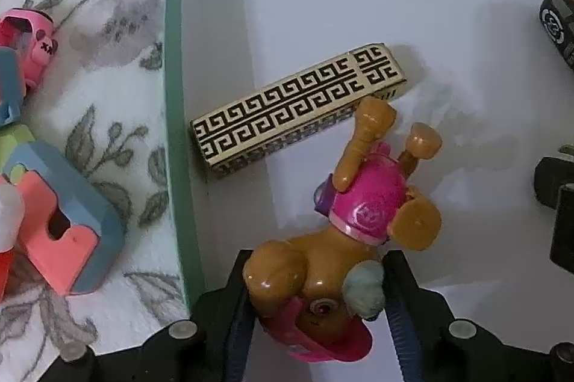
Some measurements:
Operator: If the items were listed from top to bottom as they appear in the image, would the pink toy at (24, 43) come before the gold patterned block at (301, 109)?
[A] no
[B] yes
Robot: B
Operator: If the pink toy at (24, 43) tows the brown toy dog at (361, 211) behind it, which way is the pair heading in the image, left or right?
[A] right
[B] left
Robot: B
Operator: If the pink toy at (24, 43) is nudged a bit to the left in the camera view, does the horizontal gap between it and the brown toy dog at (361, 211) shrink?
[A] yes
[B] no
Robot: B
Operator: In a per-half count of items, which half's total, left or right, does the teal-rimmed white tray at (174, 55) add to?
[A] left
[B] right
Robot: A
